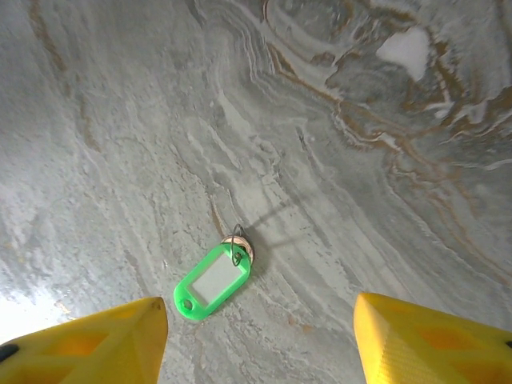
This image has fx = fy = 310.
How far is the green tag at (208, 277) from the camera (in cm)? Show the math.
Real span ≈ 2.2 cm
Endpoints: (196, 265), (228, 297)
Apparent span = sqrt((228 - 196)^2 + (297 - 265)^2) = 45 px
Depth = focal length * real span / apparent span = 310 * 2.2 / 45 = 15.2 cm
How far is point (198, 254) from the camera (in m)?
0.159
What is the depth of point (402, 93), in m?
0.128
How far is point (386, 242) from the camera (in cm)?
13.1
